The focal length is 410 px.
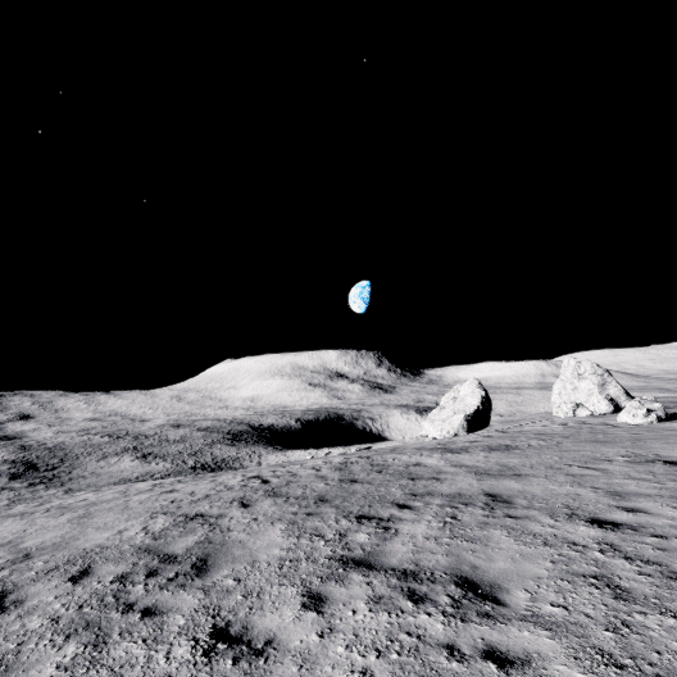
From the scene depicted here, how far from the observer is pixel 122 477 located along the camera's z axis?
6520 centimetres

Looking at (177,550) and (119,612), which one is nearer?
(119,612)

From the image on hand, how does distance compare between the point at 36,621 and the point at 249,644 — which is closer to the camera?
the point at 249,644

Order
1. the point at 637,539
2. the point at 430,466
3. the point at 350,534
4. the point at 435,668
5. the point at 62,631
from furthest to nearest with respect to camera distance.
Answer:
the point at 430,466 > the point at 350,534 > the point at 637,539 > the point at 62,631 > the point at 435,668

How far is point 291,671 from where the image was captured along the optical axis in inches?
154

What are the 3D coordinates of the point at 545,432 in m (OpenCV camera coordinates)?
(10.53, 4.79, 20.60)

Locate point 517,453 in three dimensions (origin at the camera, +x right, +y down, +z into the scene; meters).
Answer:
(6.41, 4.10, 14.58)

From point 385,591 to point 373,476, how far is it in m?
8.16

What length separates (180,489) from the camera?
15.4 metres

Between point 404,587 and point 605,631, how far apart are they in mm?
2170

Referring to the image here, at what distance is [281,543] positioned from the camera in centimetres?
739

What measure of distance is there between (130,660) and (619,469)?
1112 cm

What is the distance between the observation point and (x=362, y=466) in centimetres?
1588

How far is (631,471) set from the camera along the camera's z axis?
33.3ft

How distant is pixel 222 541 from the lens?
308 inches

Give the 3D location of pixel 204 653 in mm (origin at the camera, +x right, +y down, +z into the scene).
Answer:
(-1325, 3155, 4340)

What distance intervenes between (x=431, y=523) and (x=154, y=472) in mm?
71533

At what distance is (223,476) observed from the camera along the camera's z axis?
1931 cm

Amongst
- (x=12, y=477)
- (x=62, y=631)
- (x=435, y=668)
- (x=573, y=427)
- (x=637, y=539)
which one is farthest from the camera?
(x=12, y=477)

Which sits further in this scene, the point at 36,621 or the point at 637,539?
the point at 637,539

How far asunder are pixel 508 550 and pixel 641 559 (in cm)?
161

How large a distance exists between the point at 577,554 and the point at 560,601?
4.58 feet

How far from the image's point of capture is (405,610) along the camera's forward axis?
467cm
